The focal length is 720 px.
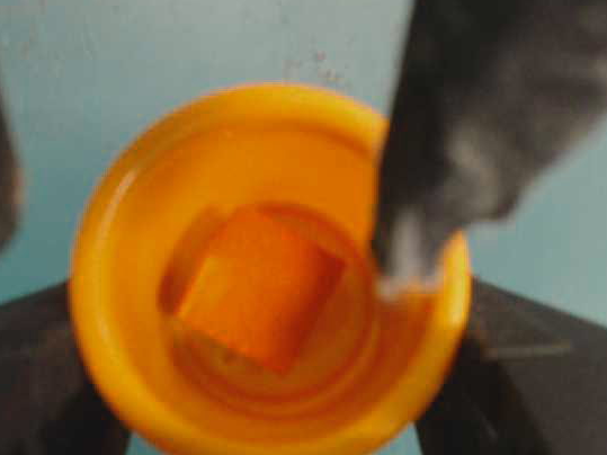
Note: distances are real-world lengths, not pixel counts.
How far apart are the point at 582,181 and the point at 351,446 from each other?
15.6 cm

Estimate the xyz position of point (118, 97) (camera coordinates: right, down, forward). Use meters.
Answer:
(-0.060, -0.042, 0.230)

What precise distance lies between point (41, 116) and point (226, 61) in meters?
0.063

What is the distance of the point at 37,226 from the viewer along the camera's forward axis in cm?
22.4

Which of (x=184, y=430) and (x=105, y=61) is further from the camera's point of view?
(x=105, y=61)

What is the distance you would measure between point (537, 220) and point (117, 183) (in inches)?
6.06

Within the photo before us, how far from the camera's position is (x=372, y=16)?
0.762 ft

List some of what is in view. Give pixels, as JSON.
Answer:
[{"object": "block", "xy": [259, 287]}, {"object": "cup", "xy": [146, 396]}]

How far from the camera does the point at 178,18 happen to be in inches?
9.20

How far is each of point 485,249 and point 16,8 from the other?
0.565ft

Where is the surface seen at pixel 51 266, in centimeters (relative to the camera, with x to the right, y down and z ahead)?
(-7.9, 1.2, 22.2)

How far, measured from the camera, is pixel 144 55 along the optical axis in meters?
0.232

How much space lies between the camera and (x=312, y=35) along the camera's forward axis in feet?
0.760

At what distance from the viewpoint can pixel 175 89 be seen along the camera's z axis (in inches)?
9.07

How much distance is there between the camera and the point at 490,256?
0.725 feet

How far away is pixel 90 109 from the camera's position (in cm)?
23.0

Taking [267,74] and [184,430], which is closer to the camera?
[184,430]

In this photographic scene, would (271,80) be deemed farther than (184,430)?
Yes
